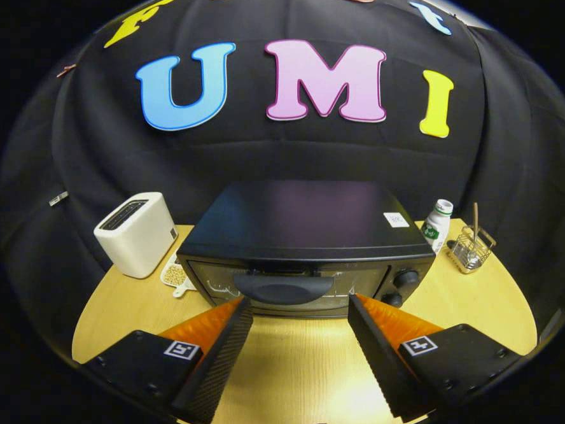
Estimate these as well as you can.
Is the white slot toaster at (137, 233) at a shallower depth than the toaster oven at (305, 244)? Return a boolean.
false
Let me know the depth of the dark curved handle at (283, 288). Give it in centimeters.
It's about 19.4 centimeters away.
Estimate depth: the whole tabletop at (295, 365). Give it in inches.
It's 9.2 inches away.
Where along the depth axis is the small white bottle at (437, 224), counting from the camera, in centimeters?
33.9 centimeters.
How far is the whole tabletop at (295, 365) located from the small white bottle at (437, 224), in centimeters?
Just about 39.8 centimeters.
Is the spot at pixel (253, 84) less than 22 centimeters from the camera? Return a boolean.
false
